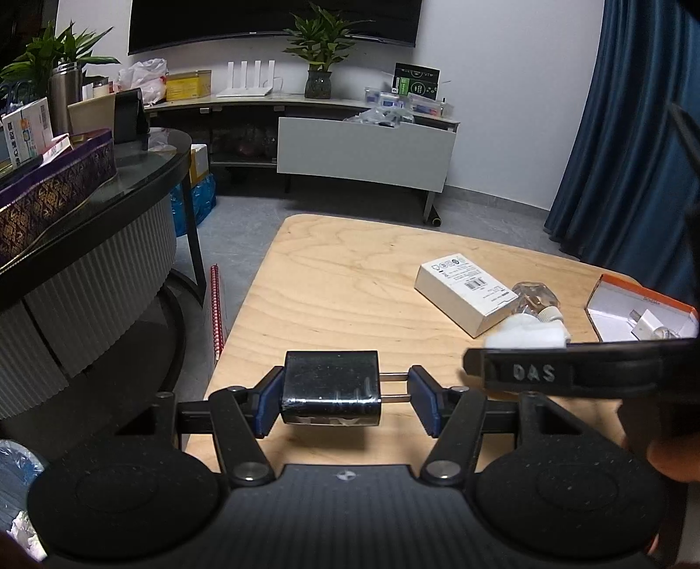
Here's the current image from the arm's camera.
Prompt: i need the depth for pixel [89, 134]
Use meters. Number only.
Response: 0.276

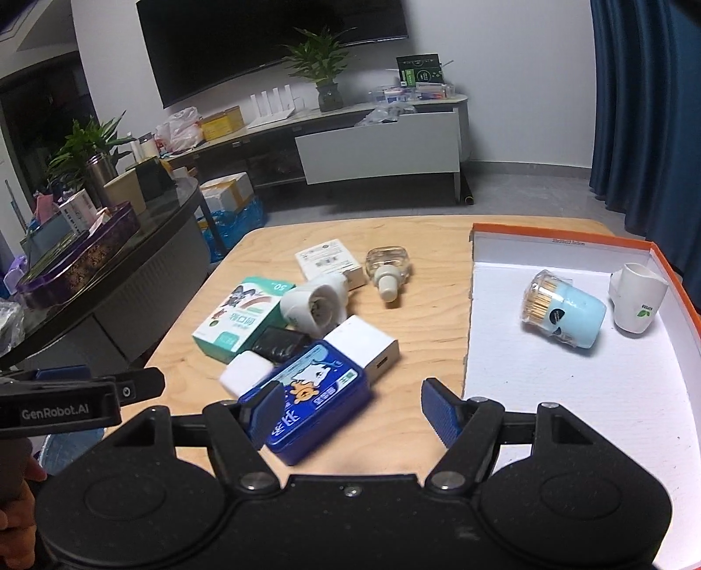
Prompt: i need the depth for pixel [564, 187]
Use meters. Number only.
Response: 1.283

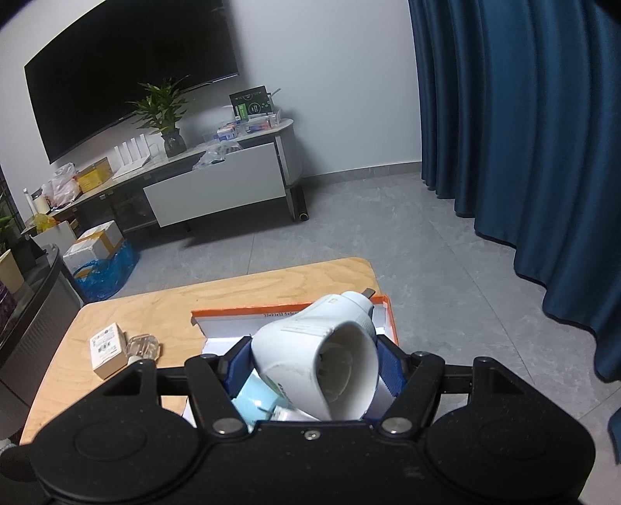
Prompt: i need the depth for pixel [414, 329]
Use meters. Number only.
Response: 0.762

